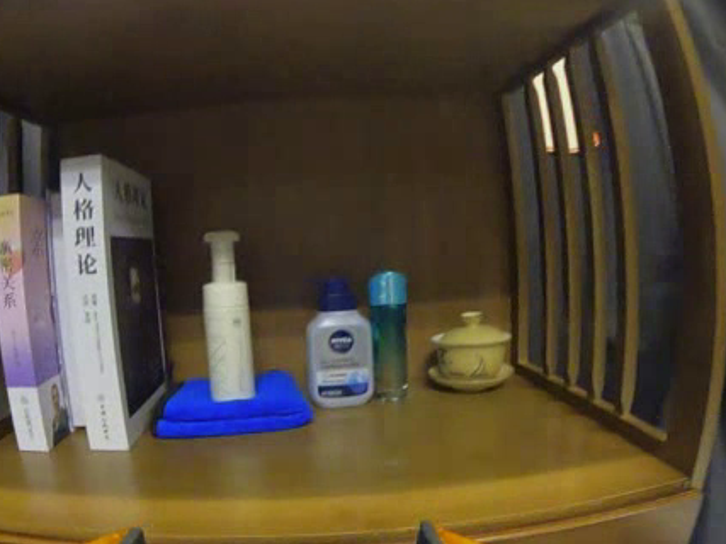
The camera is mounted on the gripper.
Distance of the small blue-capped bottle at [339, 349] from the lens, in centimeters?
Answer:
49.6 centimeters
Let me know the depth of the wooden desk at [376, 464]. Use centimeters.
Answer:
36.6 centimeters
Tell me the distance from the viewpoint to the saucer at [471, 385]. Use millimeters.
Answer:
531 millimeters
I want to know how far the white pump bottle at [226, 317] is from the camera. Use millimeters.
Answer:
492 millimeters
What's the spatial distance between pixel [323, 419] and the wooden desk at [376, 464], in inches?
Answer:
4.4 inches
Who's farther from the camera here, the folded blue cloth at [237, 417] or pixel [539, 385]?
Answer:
pixel [539, 385]
